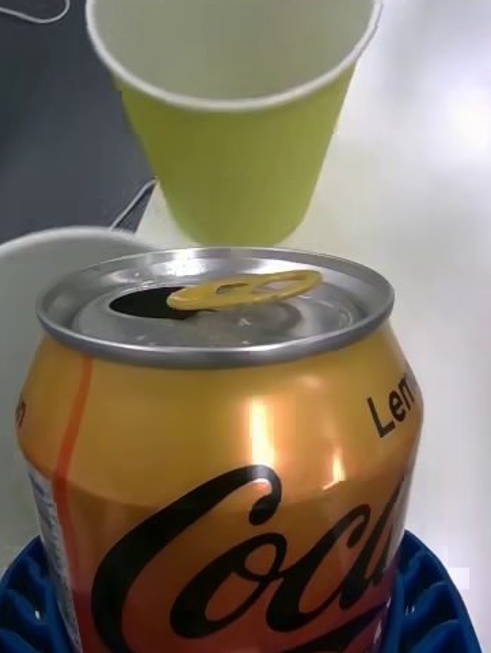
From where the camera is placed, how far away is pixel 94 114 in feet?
5.488

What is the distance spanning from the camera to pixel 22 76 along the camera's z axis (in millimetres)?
1750

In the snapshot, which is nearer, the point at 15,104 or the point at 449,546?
the point at 449,546

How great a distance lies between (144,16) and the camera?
17.64 inches

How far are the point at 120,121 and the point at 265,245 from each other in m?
1.285

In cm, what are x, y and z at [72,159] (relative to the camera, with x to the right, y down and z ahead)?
(-52.0, -50.2, 160.7)

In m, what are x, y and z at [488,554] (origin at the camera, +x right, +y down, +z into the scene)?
(0.212, 0.199, 0.458)

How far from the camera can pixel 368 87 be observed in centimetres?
66.1

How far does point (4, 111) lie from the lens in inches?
66.74

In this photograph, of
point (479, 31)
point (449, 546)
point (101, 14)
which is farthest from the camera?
point (479, 31)

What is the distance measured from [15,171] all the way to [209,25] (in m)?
1.301

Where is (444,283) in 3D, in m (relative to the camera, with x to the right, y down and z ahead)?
(0.206, -0.044, 0.563)

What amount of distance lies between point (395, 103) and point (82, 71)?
1422 millimetres

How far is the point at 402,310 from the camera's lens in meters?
0.550

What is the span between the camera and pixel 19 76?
1751 millimetres

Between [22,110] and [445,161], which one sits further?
[22,110]

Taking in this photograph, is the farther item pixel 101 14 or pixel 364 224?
pixel 364 224

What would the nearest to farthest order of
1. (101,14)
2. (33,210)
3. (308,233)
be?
1. (101,14)
2. (308,233)
3. (33,210)

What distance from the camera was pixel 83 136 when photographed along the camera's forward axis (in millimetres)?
1640

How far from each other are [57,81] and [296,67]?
149.7 centimetres

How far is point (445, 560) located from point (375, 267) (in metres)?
0.291

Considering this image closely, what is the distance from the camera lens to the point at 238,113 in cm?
34.6

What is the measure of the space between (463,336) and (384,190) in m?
0.188
